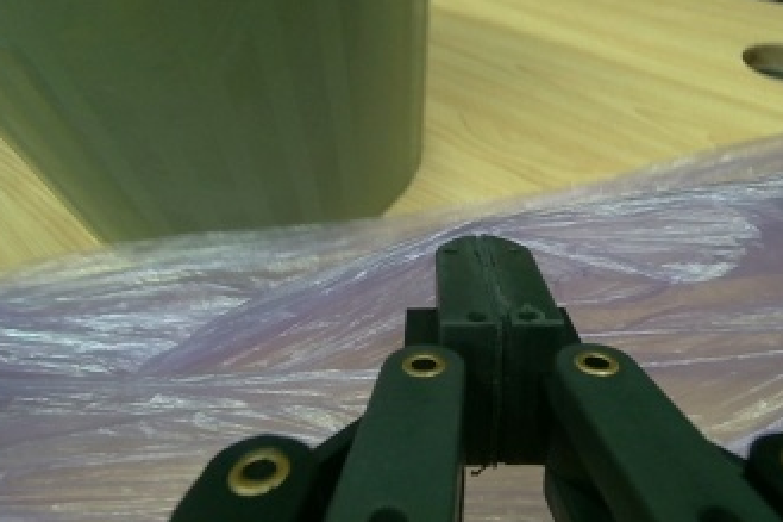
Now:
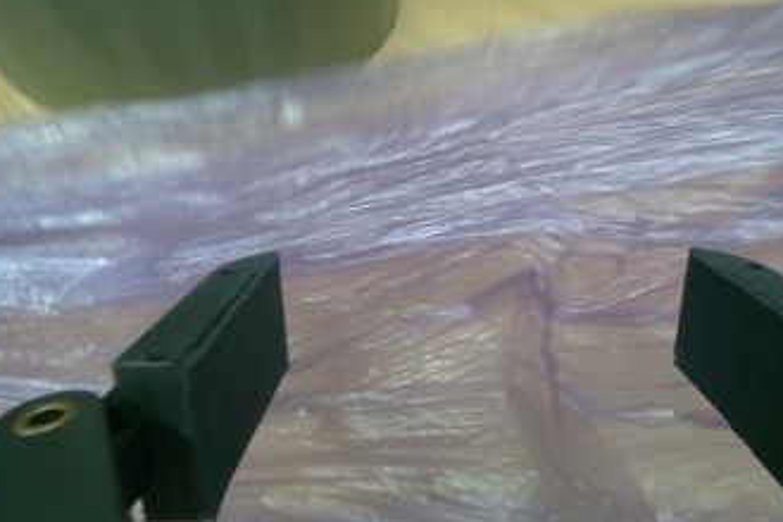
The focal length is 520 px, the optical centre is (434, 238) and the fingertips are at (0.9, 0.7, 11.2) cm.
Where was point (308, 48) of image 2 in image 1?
[349, 195]
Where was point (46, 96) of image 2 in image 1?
[119, 240]
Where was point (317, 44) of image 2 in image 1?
[358, 189]
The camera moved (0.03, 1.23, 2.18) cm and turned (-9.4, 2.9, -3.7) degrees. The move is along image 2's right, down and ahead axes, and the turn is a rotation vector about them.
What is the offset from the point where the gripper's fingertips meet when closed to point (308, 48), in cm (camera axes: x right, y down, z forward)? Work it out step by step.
Same point in image 1: (349, 195)
Lens distortion: small
Without the rotation = (349, 195) rotated by (9.4, -2.9, 3.7) degrees = (325, 100)
Parallax in y = 100 - 48 = 52 px
Pixels from centre = 100 - 238 = -138 px
Depth = (focal length * move down - pixels from centre * move ahead) / parallax = (520 * 1.23 - (-138) * 2.18) / 52 = (639.6 - (-300.84)) / 52 = 940.44 / 52 = 18.1 cm
Right of the camera = (x - centre x) * depth / focal length = (308 - 434) * 18.1 / 520 = -4.4 cm
Down from the camera = (y - centre y) * depth / focal length = (48 - 238) * 18.1 / 520 = -6.6 cm
From the fingertips = (right, down, depth) - fingertips = (-4.4, -6.6, 18.1) - (0.9, 0.7, 11.2) = (-5.3, -7.3, 6.9) cm
If I closed now, would that point be between the fingertips? no
